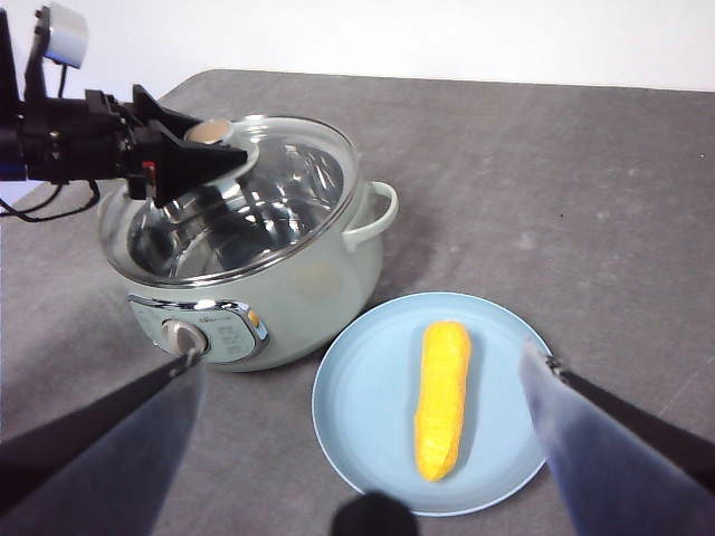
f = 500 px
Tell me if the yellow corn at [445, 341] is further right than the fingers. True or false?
true
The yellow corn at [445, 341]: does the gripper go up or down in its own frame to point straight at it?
down
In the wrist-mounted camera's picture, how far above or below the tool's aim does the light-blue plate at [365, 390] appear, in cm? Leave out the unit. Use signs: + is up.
-18.4
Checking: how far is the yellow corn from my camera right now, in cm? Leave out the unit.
41.2
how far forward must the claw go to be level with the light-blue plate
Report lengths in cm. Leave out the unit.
25.0
